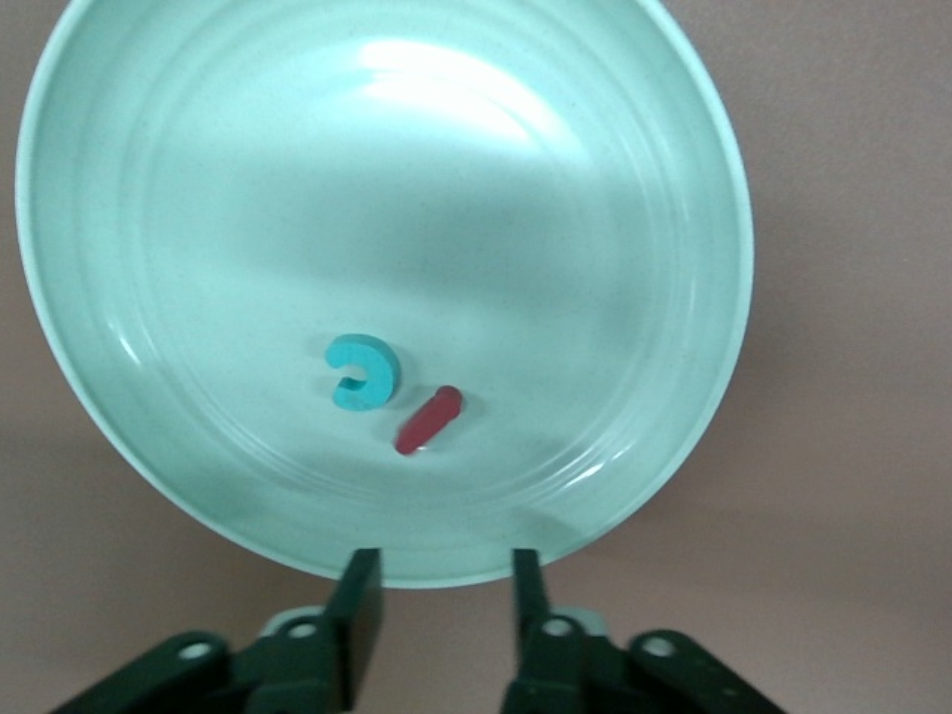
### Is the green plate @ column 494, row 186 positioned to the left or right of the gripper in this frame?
right

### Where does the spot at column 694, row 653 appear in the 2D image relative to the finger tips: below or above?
below

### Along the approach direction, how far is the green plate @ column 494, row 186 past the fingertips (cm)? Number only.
0.9

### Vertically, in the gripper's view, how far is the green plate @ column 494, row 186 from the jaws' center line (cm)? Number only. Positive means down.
-11.2

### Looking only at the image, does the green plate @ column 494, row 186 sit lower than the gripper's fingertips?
no

